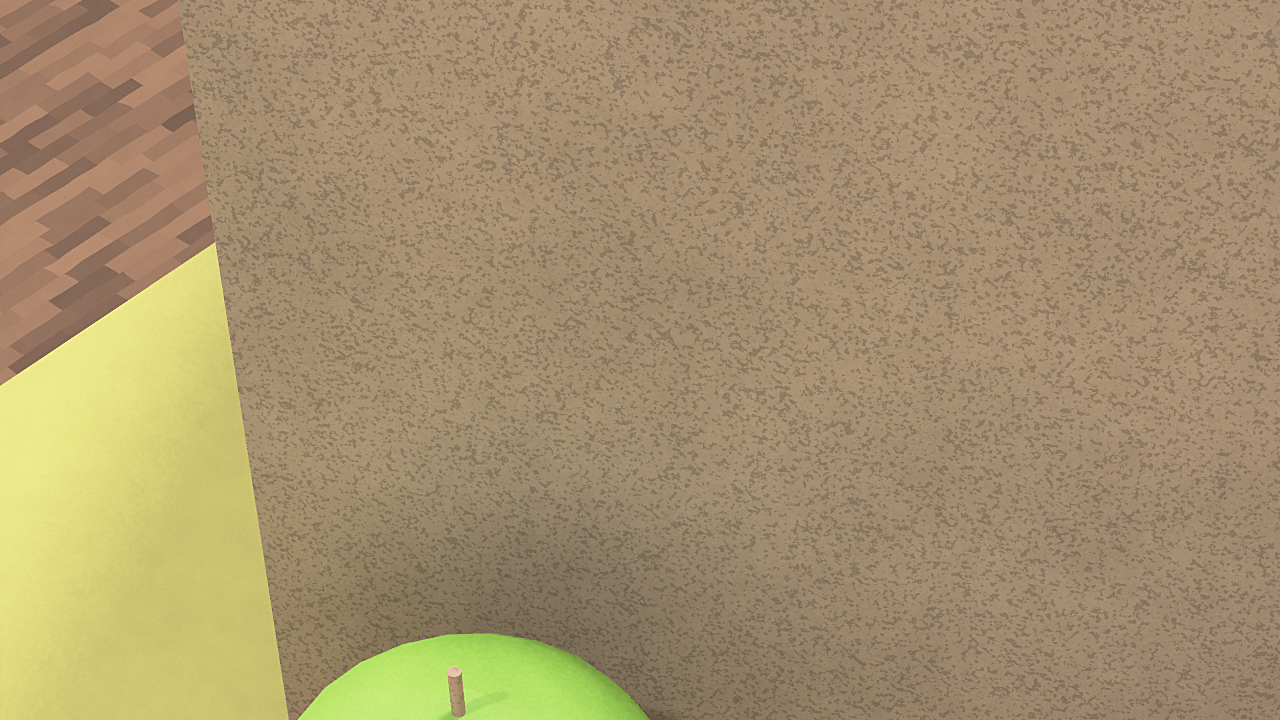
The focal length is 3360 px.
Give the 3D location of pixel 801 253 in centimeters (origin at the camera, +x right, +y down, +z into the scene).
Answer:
(2.7, -1.8, 56.1)

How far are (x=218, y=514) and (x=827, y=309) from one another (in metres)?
0.203

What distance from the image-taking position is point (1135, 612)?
0.597 metres

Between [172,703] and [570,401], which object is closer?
[570,401]

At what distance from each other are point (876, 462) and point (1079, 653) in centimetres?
5.5

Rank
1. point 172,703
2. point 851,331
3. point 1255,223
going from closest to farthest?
point 1255,223, point 851,331, point 172,703

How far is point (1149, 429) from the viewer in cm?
56.8

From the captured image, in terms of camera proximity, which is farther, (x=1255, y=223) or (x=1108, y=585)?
(x=1108, y=585)

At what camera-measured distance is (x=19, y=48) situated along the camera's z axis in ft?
6.398

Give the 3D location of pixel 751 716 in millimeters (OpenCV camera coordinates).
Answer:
(21, 68, 639)

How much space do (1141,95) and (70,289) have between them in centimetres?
131.6

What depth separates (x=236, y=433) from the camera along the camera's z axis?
74.4 centimetres

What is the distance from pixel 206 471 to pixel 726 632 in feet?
0.517

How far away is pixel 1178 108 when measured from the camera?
0.523m

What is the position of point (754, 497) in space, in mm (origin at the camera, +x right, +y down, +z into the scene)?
(20, 25, 601)

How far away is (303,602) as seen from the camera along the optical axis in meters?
0.649

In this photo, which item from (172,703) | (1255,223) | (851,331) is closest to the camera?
(1255,223)

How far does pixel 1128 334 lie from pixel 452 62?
12.0 cm

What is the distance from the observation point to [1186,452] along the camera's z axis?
57.0 centimetres

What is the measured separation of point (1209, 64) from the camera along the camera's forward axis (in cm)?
51.7

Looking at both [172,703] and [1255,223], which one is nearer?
[1255,223]

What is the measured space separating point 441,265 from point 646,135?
5.1 cm

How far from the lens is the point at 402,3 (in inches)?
21.52
